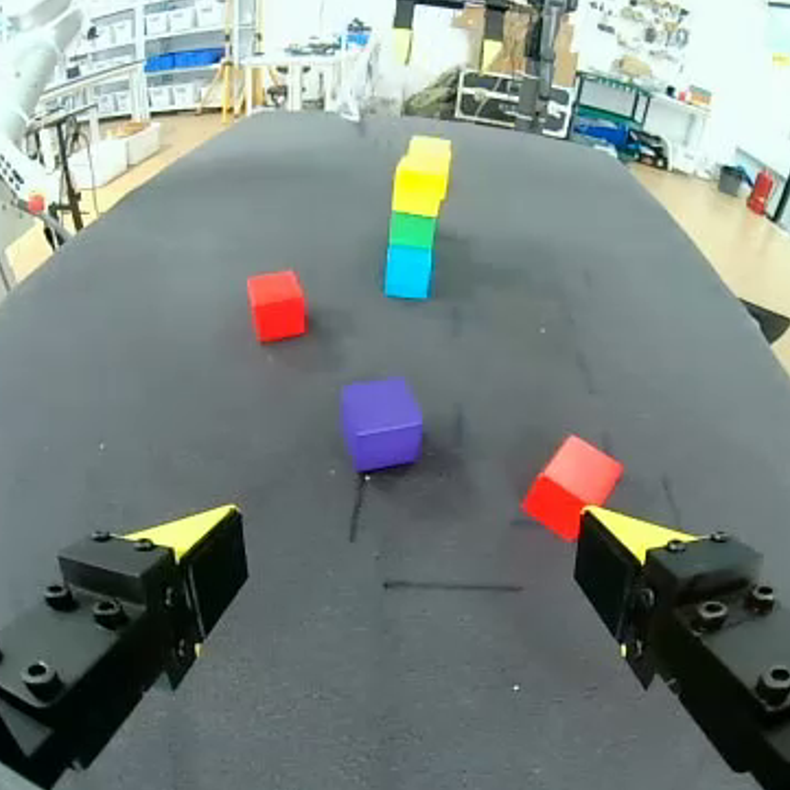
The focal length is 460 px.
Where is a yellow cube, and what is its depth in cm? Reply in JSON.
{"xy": [421, 176], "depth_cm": 27.6}
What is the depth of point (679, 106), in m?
3.49
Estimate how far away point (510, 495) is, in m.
0.21
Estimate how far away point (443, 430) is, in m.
0.23
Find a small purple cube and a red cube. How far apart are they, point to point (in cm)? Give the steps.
Small purple cube: pixel (381, 416), depth ≈ 19.8 cm
Red cube: pixel (581, 475), depth ≈ 18.3 cm
Difference in the image plane ≈ 8.8 cm
Depth difference = 19.8 − 18.3 = 1.5 cm
Straight-line distance = √(difference in the image plane² + depth difference²) = √(8.8² + 1.5²) = 8.9 cm
